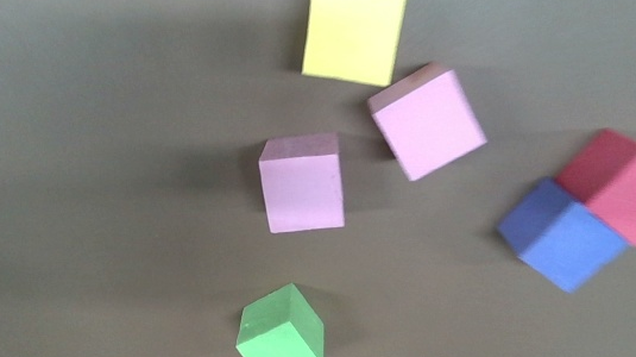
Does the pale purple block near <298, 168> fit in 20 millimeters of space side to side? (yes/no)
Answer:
no
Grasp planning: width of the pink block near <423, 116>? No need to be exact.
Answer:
61 millimeters
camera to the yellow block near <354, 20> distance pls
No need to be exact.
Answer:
303 millimeters
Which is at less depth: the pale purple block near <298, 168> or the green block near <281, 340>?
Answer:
the pale purple block
